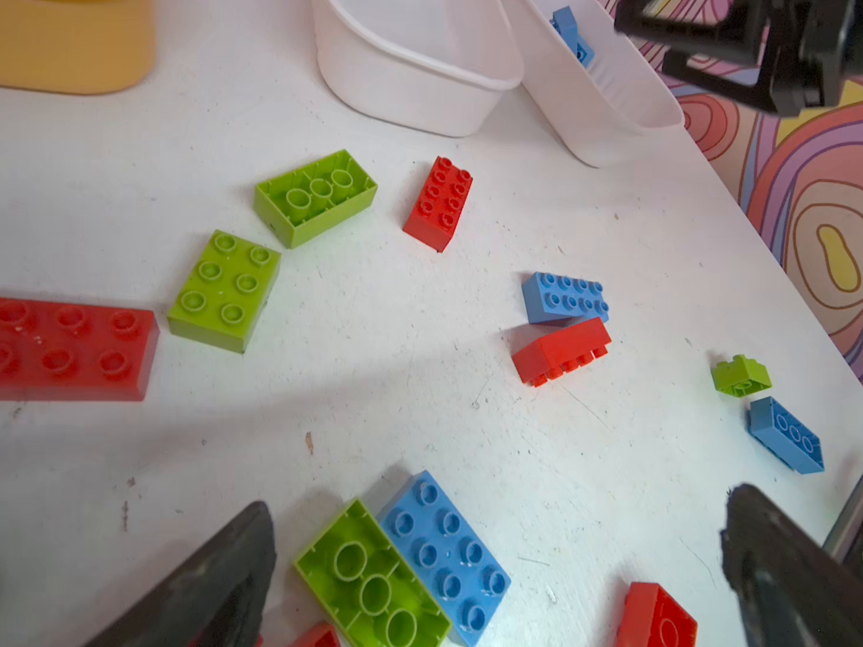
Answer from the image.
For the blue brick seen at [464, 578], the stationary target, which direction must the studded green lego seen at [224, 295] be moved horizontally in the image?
right
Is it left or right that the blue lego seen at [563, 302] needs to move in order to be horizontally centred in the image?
left
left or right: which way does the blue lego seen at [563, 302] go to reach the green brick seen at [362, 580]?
left
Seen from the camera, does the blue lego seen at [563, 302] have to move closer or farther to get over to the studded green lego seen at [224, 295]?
closer
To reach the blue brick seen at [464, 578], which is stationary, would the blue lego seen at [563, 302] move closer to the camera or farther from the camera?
closer
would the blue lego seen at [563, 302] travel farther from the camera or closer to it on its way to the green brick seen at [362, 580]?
closer
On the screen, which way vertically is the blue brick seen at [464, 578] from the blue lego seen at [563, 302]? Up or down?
down
